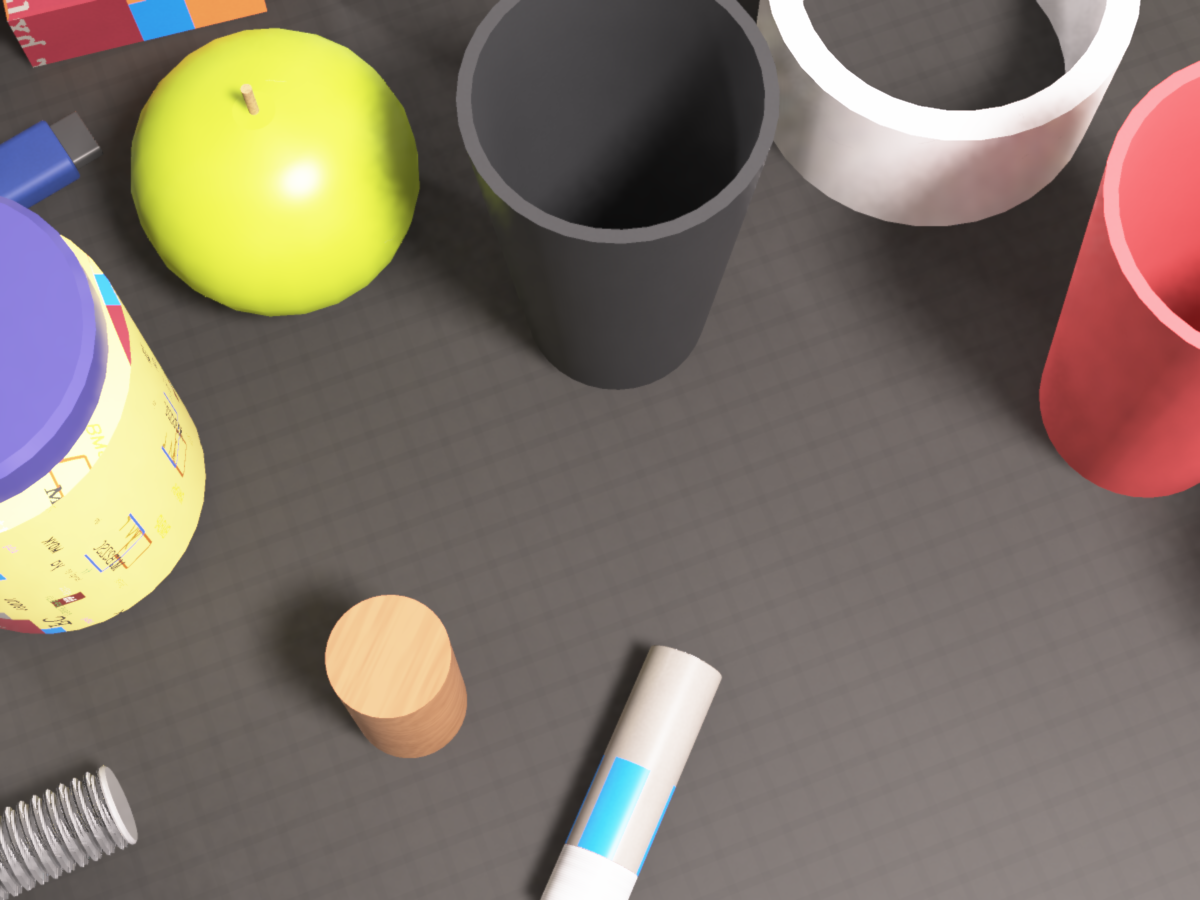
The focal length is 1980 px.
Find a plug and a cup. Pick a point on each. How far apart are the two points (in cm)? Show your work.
Plug: at (45, 159), depth ≈ 50.9 cm
Cup: at (617, 159), depth ≈ 47.9 cm
Gap across the image ≈ 14.7 cm
Depth gap = 50.9 - 47.9 = 3.0 cm
Total distance = sqrt(gap across the image^2 + depth gap^2) = sqrt(14.7^2 + 3.0^2) = 15.0 cm
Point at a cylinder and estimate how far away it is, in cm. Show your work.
Location: (397, 675)
Edge pixels: (347, 708), (450, 644)
Size in the image = sqrt((450 - 347)^2 + (708 - 644)^2) = 121 px
Actual size ≈ 2.6 cm
Depth = focal length * actual size / size in the image = 1980 * 2.6 / 121 = 42.5 cm
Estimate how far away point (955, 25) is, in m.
0.53
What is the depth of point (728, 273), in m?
0.51
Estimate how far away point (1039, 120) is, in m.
0.47
